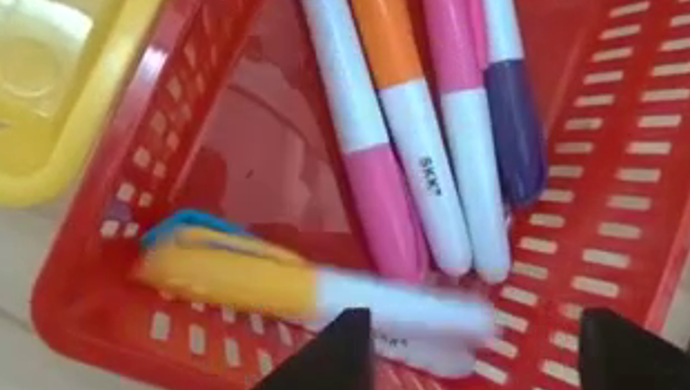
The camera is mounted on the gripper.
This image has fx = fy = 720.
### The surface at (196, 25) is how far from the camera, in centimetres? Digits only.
13.3

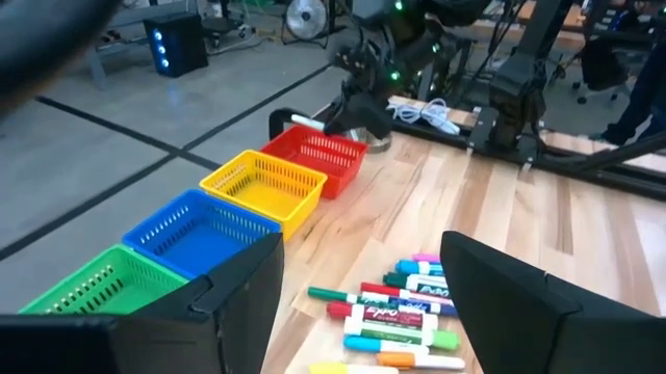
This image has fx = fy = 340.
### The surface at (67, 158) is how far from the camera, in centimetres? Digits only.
210.3

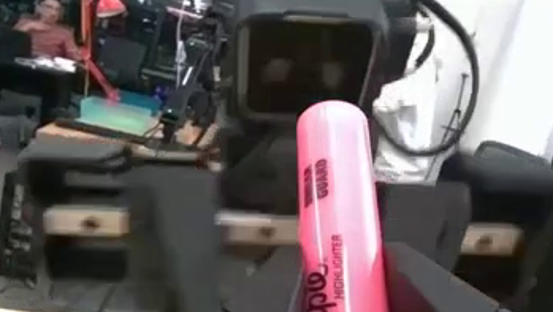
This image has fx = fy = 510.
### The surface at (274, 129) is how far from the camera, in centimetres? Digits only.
18.6

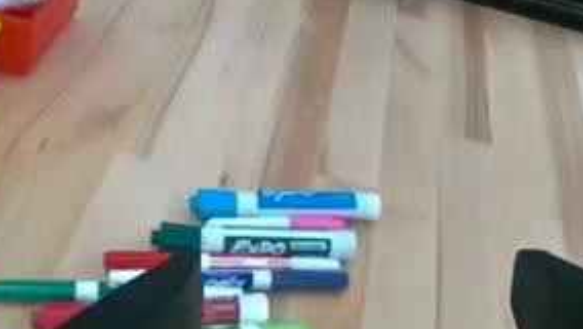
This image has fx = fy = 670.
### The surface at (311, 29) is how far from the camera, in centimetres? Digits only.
58.4

